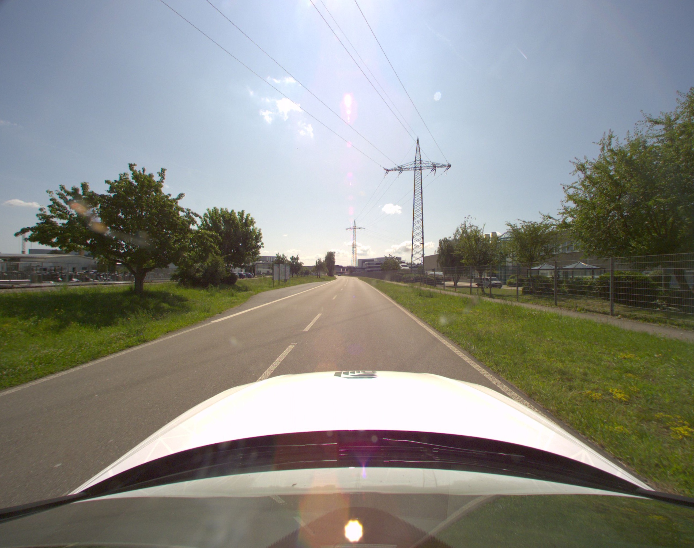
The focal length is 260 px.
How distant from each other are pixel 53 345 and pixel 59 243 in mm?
7654

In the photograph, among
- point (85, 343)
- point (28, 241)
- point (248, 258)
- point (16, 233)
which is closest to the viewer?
point (85, 343)

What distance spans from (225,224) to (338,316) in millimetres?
18721

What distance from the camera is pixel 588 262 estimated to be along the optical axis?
394 inches

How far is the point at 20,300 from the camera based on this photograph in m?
8.38

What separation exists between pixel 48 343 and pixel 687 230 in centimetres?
1850

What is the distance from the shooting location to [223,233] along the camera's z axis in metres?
24.0

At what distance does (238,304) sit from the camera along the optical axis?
45.1 feet

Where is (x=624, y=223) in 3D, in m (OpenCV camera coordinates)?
(10.53, -1.87, 10.03)

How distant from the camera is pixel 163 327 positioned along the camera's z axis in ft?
24.9

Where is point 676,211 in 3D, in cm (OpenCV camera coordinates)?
(966, -179, 772)

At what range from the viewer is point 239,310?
36.8 ft

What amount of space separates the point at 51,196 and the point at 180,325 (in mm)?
8025

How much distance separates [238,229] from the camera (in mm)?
22852

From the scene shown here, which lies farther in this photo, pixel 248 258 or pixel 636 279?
pixel 248 258

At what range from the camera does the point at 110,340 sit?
18.8 ft

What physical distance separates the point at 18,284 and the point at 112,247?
68.8 ft

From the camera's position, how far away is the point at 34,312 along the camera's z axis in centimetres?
731

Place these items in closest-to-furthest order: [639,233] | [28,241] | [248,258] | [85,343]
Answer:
[85,343] → [28,241] → [639,233] → [248,258]

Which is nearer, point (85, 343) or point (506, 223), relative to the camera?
point (85, 343)

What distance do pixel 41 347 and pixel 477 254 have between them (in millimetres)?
22231

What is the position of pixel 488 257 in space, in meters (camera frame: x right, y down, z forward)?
(10.56, -1.12, 20.08)

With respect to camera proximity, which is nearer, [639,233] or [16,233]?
[16,233]
